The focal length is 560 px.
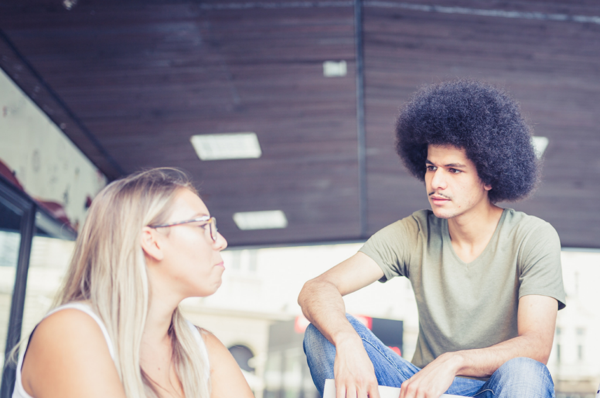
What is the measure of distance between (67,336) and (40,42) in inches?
122

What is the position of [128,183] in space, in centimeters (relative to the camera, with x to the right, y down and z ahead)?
(-43, -4, 141)

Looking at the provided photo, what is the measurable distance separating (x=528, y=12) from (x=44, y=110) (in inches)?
146

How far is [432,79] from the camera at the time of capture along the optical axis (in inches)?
166

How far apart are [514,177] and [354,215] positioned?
194 inches

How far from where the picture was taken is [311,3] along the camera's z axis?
3525mm

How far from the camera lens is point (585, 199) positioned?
6.17m

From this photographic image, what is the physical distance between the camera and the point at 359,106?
473cm

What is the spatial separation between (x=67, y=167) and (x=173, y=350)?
4.08 metres

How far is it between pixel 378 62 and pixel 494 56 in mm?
816

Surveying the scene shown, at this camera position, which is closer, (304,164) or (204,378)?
(204,378)

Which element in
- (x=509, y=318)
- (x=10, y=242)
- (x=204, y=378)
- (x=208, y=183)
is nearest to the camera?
(x=204, y=378)

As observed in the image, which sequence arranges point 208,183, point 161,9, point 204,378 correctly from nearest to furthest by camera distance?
point 204,378, point 161,9, point 208,183

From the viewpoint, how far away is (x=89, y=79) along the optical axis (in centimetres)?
413

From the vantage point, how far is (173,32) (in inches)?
144

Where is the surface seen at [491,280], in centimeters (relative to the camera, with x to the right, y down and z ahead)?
(63, 26, 183)

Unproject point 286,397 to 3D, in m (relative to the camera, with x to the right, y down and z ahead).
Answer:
(-0.24, 3.46, 9.79)

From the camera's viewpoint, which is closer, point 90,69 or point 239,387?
point 239,387

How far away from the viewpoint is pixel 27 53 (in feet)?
12.5

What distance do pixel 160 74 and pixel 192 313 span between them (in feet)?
20.7

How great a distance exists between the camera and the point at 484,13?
3.49m

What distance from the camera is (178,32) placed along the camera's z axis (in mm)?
3672

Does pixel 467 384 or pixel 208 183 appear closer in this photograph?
pixel 467 384
